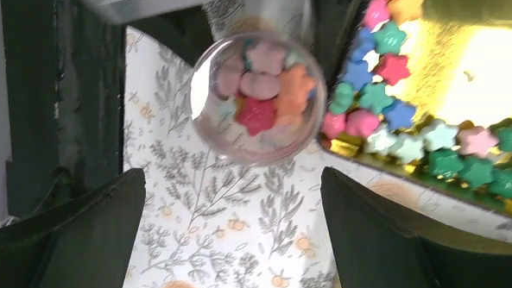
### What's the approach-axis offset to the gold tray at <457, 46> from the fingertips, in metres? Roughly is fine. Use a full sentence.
Only counting the approach direction, the gold tray at <457, 46> is forward of the fingertip plane by 0.12 metres.

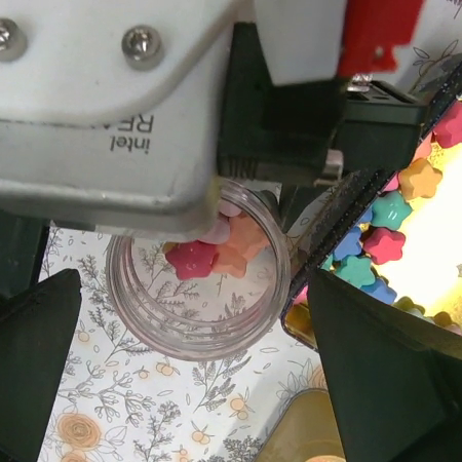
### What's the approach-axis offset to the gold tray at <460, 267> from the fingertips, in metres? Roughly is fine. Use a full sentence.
Only counting the approach direction, the gold tray at <460, 267> is forward of the fingertip plane by 0.06 metres.

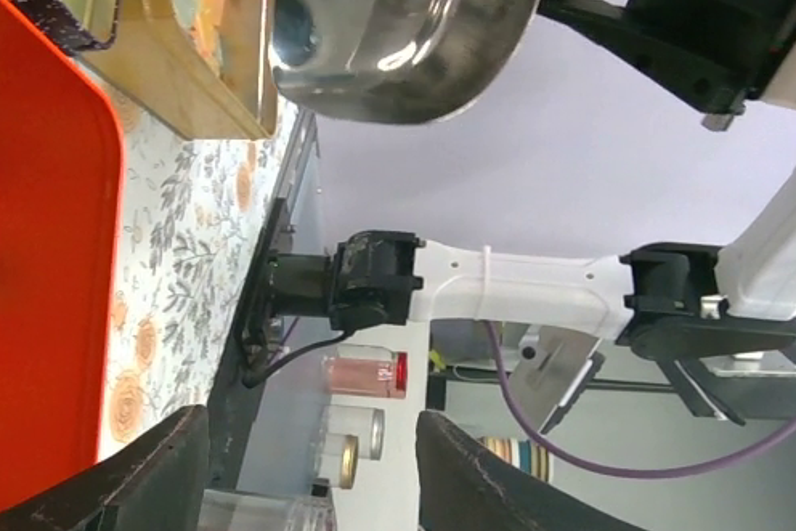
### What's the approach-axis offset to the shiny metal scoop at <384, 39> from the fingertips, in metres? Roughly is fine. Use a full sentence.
Only counting the approach direction, the shiny metal scoop at <384, 39> is forward of the fingertip plane by 0.22 metres.

